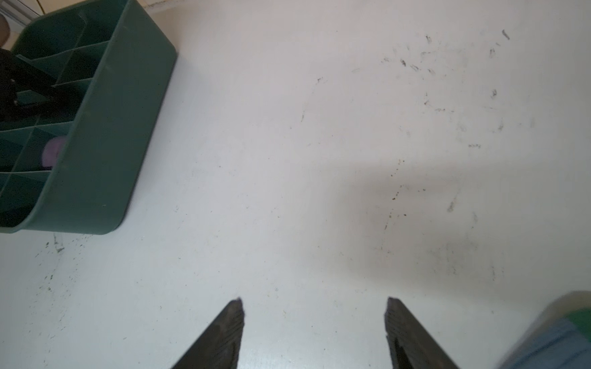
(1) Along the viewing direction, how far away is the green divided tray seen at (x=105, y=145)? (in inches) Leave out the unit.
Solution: 11.2
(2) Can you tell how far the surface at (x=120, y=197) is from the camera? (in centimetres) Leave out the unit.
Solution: 30.2
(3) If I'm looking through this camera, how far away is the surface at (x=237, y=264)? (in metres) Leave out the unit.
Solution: 0.232
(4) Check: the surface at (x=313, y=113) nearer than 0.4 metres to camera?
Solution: Yep.
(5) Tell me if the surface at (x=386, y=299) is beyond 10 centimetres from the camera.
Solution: Yep.
